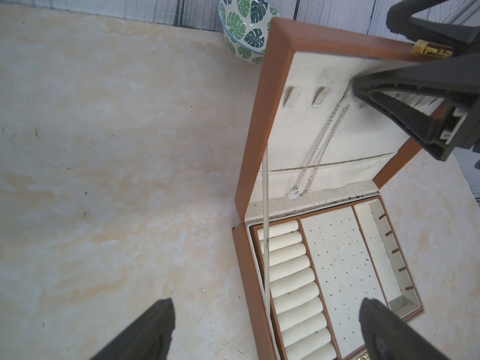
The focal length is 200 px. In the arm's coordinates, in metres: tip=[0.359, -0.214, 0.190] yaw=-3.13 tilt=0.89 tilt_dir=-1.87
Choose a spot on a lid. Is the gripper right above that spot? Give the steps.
Lid: pixel (315, 58)
Spot straight below the gripper: (210, 284)
Error right in the image: about 0.016 m
Error up in the image: about 0.112 m
Image right, in the arm's axes = (cos(yaw), sin(yaw)) = (cos(-3.13), sin(-3.13)) = (-1.000, -0.012)
Image up, in the arm's axes = (-sin(yaw), cos(yaw)) = (0.012, -1.000)
Move = error right * image right + error up * image up = 0.016 * (-1.000, -0.012) + 0.112 * (0.012, -1.000) = (-0.015, -0.112) m
Goal = tip + move = (0.359, -0.214) + (-0.015, -0.112) = (0.344, -0.326) m
Length of the move = sqrt((-0.015)^2 + (-0.112)^2) = 0.113 m
Lined up (within 0.02 m)? 0.113 >= 0.02, so no
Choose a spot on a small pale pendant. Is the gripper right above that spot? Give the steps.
Small pale pendant: pixel (293, 194)
Spot straight below the gripper: (210, 284)
Error right in the image: about 0.079 m
Error up in the image: about 0.094 m
Image right, in the arm's axes = (cos(yaw), sin(yaw)) = (cos(-3.13), sin(-3.13)) = (-1.000, -0.012)
Image up, in the arm's axes = (-sin(yaw), cos(yaw)) = (0.012, -1.000)
Move = error right * image right + error up * image up = 0.079 * (-1.000, -0.012) + 0.094 * (0.012, -1.000) = (-0.078, -0.095) m
Goal = tip + move = (0.359, -0.214) + (-0.078, -0.095) = (0.281, -0.309) m
Length of the move = sqrt((-0.078)^2 + (-0.095)^2) = 0.123 m
Lined up (within 0.02 m)? 0.123 >= 0.02, so no
